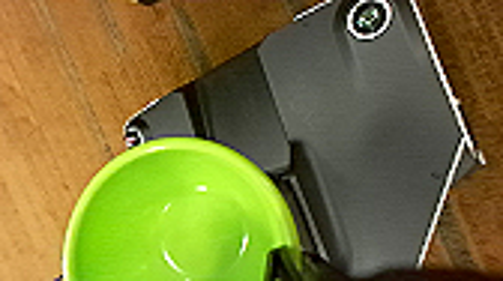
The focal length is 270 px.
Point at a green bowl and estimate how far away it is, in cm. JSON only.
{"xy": [181, 213], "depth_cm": 16.7}
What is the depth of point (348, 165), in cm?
42.8
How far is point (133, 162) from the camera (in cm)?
14.7
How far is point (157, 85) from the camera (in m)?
0.942
